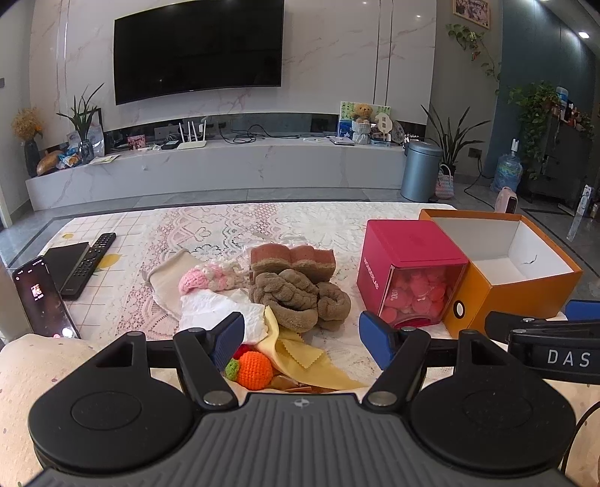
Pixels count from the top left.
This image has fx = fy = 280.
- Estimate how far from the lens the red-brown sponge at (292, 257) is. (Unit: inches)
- 14.9 in.
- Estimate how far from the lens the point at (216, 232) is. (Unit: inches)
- 22.7 in.
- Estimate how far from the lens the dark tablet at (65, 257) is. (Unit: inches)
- 17.8 in.
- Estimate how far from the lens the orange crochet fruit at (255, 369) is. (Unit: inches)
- 10.1 in.
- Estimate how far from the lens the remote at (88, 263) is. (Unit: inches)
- 17.5 in.
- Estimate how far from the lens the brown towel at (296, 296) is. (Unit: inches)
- 13.2 in.
